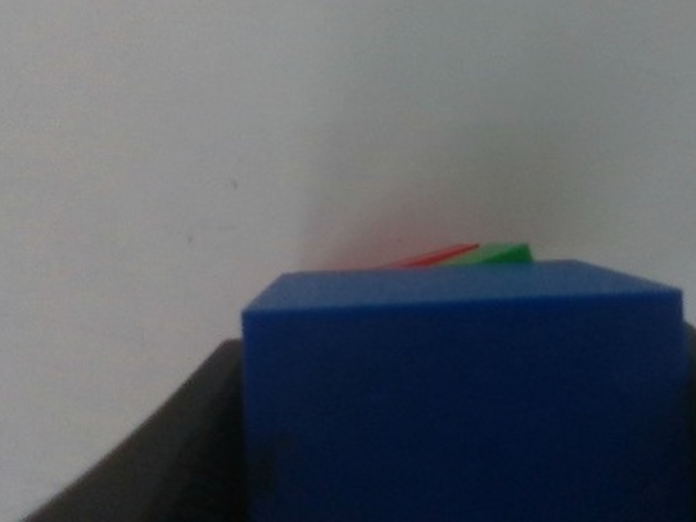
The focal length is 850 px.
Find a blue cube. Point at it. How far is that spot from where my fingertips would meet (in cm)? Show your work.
Where the fingertips would meet: at (476, 391), depth ≈ 11.9 cm
Blue cube: at (464, 390), depth ≈ 10.2 cm
Ahead = object depth - fingertip depth = 10.2 - 11.9 = -1.7 cm
Right of the fingertips ≈ -0.2 cm
Down from the fingertips ≈ -0.4 cm
Distance = √(ahead² + right² + down²) = √((-1.7)² + (-0.2)² + (-0.4)²) = 1.8 cm
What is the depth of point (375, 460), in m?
0.100
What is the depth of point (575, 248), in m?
0.249
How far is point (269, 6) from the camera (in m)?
0.252
